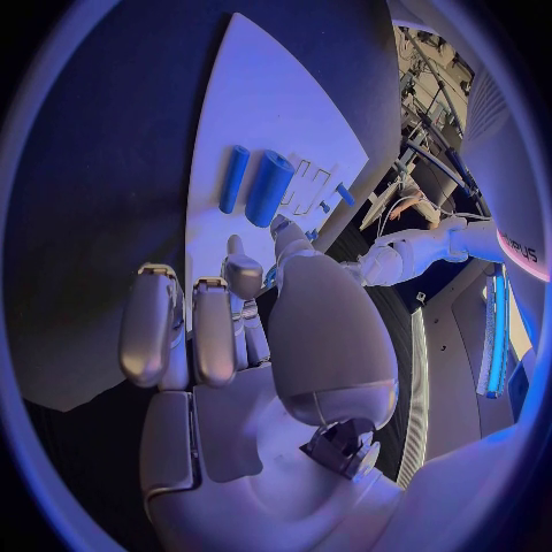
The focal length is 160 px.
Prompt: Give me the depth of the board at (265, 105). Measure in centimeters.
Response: 9.3 cm or so.

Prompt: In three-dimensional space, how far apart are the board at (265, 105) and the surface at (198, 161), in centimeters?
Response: Straight line: 6.3 cm.

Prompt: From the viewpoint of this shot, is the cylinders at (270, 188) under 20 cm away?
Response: Yes.

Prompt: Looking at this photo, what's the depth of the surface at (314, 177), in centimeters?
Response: 17.9 cm.

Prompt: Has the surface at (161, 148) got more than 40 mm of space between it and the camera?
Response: Yes.

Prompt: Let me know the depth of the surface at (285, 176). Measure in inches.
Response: The depth is 4.9 in.

